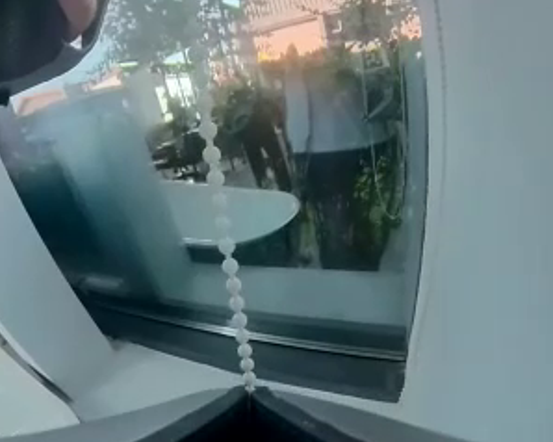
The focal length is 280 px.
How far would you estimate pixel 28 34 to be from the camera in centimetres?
6.8

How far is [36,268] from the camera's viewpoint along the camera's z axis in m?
0.527

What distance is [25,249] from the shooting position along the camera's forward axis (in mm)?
502

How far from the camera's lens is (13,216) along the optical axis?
1.561ft
